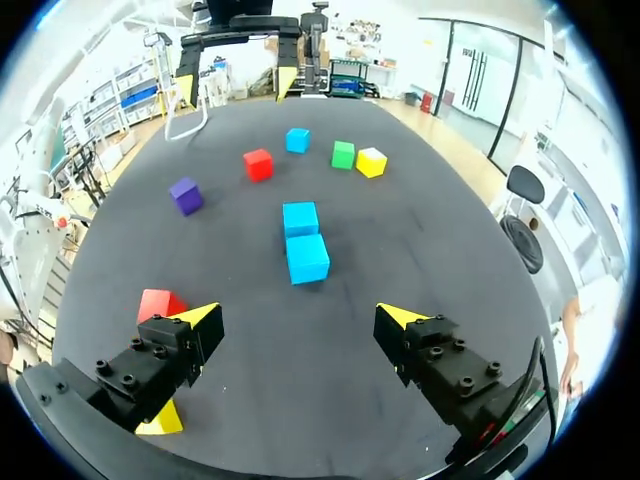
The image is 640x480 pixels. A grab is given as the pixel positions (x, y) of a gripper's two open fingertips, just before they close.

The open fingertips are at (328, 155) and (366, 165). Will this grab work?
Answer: No

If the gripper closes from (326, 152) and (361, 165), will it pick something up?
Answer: No

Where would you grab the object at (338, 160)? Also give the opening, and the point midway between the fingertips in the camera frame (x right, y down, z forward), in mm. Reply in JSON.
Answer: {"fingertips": [[326, 152], [360, 159]], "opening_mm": 53, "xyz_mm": [57, -118, 308]}

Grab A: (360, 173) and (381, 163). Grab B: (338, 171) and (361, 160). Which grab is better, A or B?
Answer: A

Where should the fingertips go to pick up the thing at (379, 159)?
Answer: [[359, 172], [388, 168]]

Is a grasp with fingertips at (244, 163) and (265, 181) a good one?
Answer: Yes

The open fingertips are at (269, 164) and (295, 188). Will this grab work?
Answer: No

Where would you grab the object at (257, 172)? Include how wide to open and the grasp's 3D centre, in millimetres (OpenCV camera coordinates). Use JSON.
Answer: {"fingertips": [[240, 176], [275, 164]], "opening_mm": 53, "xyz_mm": [-65, -86, 276]}

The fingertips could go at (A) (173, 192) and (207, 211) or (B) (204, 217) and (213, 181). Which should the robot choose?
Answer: A

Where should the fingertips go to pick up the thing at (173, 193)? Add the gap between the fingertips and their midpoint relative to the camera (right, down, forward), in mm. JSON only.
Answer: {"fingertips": [[188, 219], [199, 183]], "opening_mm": 68, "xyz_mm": [-140, -41, 236]}

